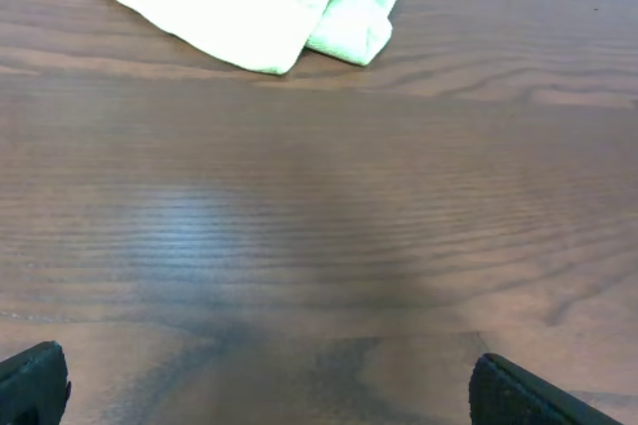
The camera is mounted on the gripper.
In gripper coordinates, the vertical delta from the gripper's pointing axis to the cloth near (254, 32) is 0.076 m up.
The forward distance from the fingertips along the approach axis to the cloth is 0.256 m.
